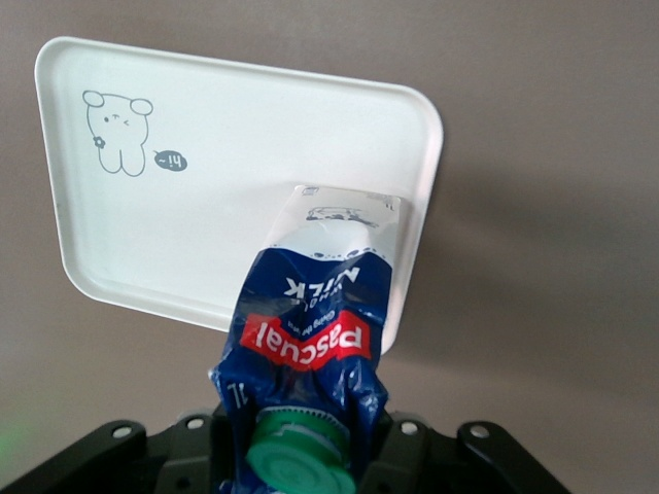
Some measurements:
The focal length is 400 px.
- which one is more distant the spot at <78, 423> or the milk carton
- It's the spot at <78, 423>.
